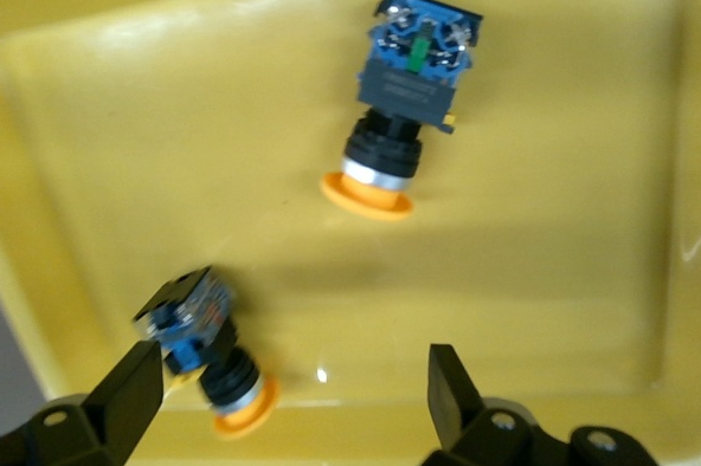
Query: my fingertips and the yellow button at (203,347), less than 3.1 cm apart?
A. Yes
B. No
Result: B
